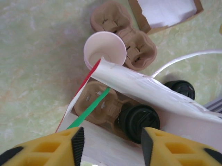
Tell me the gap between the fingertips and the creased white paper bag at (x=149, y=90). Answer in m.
Distance is 0.140 meters.
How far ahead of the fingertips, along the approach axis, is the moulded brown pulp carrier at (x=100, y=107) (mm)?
Something like 248 millimeters.
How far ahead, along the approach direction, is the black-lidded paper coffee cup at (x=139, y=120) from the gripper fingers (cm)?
Looks like 15.1 centimeters.
